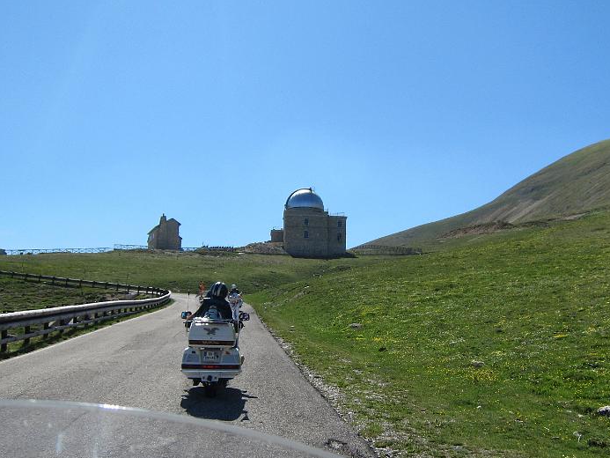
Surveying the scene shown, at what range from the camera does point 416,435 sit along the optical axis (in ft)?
25.8

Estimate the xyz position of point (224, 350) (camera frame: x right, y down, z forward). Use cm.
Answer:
(-158, 241, 1069)

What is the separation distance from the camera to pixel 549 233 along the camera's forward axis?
49205mm

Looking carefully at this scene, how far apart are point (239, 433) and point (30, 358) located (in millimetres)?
10092

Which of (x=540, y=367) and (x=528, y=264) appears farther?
(x=528, y=264)

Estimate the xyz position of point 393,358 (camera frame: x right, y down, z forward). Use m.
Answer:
(2.81, 4.08, 16.76)

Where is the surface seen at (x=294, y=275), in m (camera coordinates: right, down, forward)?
(-1.44, 6.73, 77.85)

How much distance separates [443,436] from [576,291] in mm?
16540

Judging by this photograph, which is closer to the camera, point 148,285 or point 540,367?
point 540,367

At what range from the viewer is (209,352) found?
10.6m

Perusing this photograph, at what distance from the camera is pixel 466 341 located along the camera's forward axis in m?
17.6

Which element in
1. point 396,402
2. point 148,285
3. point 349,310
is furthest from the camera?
point 148,285

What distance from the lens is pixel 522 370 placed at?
1330cm

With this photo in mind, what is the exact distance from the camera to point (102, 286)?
53628 mm

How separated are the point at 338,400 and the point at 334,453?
358 cm

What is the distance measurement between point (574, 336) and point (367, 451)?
11.2 metres

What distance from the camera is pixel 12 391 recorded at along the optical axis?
9.78 meters

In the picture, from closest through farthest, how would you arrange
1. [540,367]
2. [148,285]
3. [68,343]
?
1. [540,367]
2. [68,343]
3. [148,285]

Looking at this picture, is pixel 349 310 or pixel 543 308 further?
pixel 349 310

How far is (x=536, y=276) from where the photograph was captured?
27.3 metres

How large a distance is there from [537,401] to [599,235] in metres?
34.7

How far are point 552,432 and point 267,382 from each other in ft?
19.4

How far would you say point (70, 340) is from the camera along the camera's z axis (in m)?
20.2
